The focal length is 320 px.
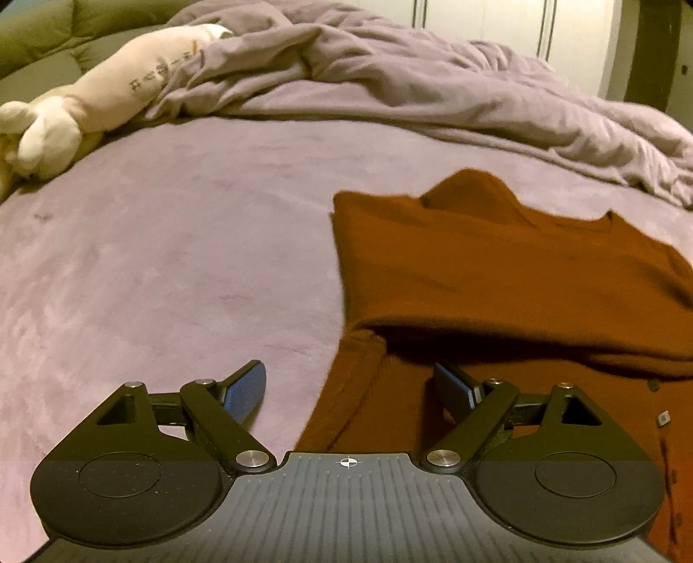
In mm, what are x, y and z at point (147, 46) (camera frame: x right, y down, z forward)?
(-406, -487, 425)

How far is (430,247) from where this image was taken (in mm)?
217

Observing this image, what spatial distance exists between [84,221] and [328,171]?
29.6cm

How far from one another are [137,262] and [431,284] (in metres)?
0.231

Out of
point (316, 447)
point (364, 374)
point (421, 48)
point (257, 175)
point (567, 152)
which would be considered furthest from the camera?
point (421, 48)

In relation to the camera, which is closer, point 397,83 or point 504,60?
point 397,83

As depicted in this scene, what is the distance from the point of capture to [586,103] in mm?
475

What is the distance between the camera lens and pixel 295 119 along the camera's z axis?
501 mm

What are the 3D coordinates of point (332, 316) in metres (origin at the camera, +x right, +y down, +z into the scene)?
(-0.009, 0.019, 0.201)

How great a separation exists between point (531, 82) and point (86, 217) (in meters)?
0.857

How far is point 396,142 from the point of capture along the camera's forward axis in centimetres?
42.6

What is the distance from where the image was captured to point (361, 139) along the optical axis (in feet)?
1.405

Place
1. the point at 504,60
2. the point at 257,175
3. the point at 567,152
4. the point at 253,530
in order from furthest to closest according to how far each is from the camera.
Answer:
the point at 504,60, the point at 567,152, the point at 257,175, the point at 253,530

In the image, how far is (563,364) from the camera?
153 mm

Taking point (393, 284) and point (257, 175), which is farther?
point (257, 175)

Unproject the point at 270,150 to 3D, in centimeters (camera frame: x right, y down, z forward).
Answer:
(-10.1, -17.8, 39.4)

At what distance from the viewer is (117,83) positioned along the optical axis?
1.345ft

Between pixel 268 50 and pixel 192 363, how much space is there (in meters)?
0.570

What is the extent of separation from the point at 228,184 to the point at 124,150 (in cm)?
31.5

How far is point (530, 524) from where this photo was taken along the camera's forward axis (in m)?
0.037

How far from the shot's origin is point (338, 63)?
49.0cm

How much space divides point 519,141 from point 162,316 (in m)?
0.559

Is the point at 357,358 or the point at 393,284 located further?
the point at 393,284
